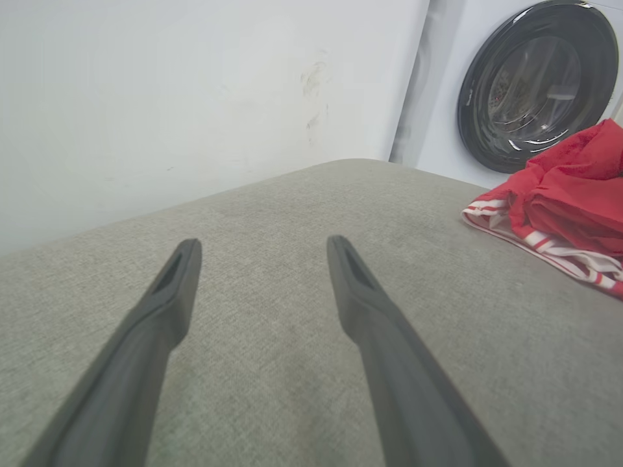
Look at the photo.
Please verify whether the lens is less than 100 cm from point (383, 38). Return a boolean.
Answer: true
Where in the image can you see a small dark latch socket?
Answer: This photo doesn't show any small dark latch socket.
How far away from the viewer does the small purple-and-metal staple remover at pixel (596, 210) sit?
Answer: I can't spot any small purple-and-metal staple remover.
